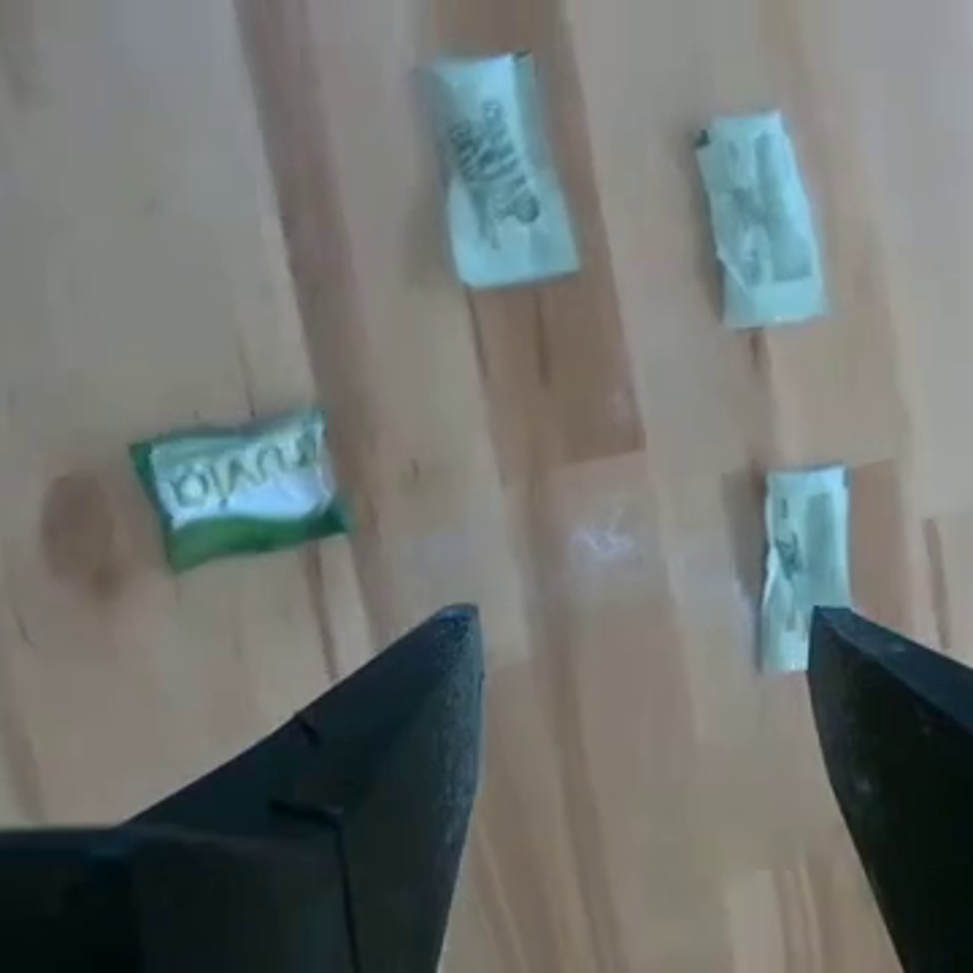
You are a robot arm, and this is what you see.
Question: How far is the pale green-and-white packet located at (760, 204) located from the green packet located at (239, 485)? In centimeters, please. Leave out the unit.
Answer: 16.7

